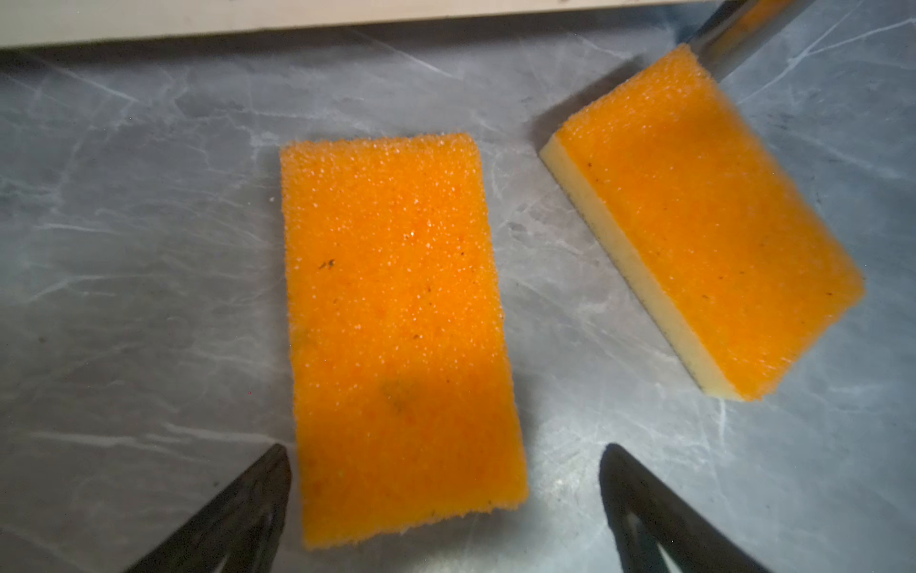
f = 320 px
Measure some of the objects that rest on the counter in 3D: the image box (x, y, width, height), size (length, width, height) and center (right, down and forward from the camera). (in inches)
- orange sponge: [541, 46, 323, 353]; [4.4, 2.8, 0.8]; [3.7, -1.0, 5.2] in

